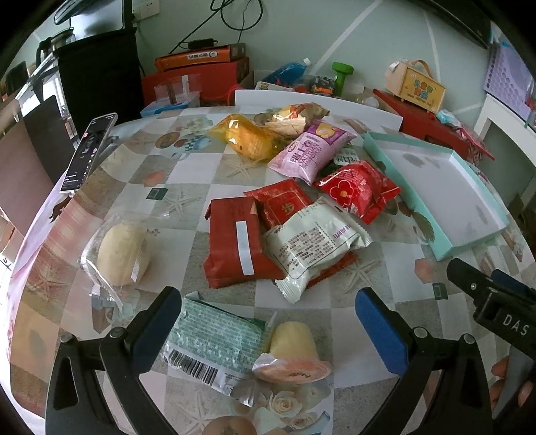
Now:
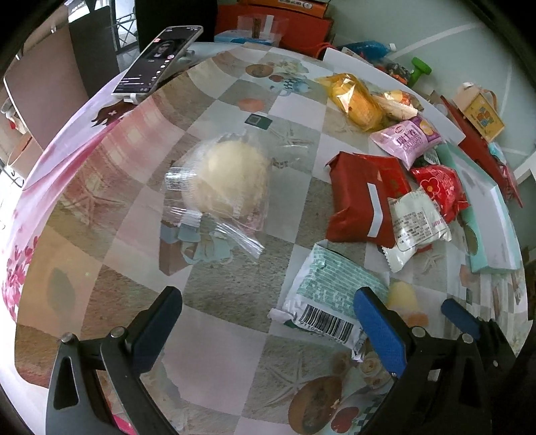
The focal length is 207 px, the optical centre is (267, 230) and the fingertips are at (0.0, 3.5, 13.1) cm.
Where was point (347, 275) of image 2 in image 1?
[208, 322]
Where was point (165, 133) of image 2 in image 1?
[88, 224]
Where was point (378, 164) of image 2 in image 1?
[266, 194]
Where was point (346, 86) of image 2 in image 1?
[233, 127]
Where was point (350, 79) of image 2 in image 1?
[234, 119]
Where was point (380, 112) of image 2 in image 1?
[270, 138]
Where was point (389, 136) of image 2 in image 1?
[283, 158]
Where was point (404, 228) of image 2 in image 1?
[291, 254]
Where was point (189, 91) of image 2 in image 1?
[104, 182]
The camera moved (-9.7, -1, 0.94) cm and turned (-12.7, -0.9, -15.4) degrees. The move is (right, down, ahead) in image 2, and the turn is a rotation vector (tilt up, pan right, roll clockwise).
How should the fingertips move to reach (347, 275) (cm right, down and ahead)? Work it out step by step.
Match in image 1: (208, 322)
Lens distortion: too large to triangulate
Depth by eye ≈ 11.9 cm
Right of the camera ≈ 4.9 cm
Down from the camera ≈ 2.8 cm
From the fingertips = (right, down, depth) - fingertips = (4.9, 2.8, 11.9) - (0.0, 3.5, 13.1) = (4.9, -0.7, -1.2) cm
Would closing now pinch that exact spot? maybe
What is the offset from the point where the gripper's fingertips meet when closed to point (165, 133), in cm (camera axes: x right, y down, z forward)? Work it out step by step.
Match in image 1: (88, 224)
Lens distortion: too large to triangulate
Depth by eye ≈ 15.2 cm
Right of the camera ≈ -9.0 cm
Down from the camera ≈ -8.6 cm
From the fingertips = (right, down, depth) - fingertips = (-9.0, -8.6, 15.2) - (0.0, 3.5, 13.1) = (-9.0, -12.1, 2.1) cm
Would closing now pinch that exact spot? no
